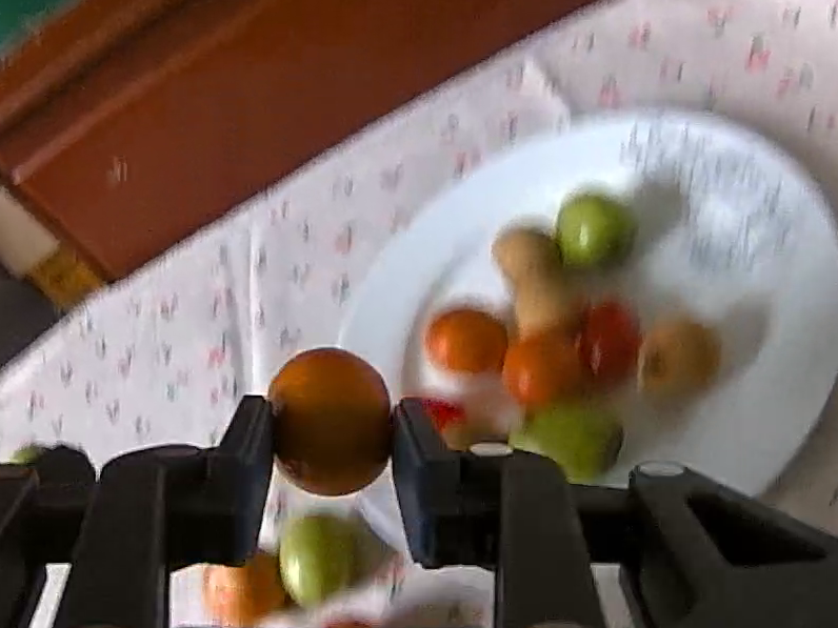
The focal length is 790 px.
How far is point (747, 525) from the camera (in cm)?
7.2
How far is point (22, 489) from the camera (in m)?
0.086
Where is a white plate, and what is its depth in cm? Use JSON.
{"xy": [781, 284], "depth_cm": 23.8}
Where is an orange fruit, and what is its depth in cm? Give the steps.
Position in the image: (327, 422)
Edge pixels: (322, 348), (342, 496)
Span in pixels = sqrt((342 - 322)^2 + (496 - 348)^2) = 149 px
True span ≈ 2.8 cm
Distance from the camera = focal length * true span / span in pixels = 790 * 2.8 / 149 = 14.8 cm
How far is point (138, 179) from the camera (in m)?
0.462
